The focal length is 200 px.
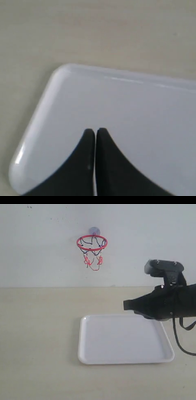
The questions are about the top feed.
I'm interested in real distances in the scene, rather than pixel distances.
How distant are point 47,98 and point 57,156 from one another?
0.094 metres

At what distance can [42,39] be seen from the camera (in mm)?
398

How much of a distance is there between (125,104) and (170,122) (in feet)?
0.205

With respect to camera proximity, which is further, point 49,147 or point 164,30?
point 164,30

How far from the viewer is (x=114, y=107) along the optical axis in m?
0.289

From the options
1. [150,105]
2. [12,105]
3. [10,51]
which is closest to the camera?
[150,105]

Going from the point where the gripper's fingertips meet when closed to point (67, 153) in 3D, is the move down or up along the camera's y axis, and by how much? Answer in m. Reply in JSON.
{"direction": "down", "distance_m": 0.049}

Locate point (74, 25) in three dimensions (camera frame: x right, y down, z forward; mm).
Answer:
(-47, -141, 390)

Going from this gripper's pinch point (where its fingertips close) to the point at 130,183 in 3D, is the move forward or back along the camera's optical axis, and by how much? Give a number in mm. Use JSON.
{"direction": "back", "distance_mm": 55}

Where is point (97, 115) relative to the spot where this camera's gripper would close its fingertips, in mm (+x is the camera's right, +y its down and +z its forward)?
(1, -1, 169)

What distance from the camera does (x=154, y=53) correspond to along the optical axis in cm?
31.2

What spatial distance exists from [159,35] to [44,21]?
24.1 centimetres

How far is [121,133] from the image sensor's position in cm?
27.0

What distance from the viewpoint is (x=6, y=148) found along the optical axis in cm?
30.9

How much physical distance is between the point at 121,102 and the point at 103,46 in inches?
4.52

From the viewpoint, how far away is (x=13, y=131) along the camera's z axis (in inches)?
12.57

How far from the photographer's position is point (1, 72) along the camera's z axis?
1.274 feet

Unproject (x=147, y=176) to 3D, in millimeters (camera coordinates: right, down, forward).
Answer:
(58, 91, 240)

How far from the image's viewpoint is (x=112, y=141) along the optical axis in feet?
0.333

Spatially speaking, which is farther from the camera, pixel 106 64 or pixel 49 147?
pixel 106 64

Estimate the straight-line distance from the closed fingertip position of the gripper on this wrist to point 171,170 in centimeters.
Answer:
15.4

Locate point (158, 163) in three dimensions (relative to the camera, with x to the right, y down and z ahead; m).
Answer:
(0.071, 0.078, 0.243)

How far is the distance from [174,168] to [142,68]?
0.144 m

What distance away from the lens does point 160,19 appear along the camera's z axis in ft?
1.109

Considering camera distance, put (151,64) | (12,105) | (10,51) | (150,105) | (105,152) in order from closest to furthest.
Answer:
(105,152)
(150,105)
(151,64)
(12,105)
(10,51)

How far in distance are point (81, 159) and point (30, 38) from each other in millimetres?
382
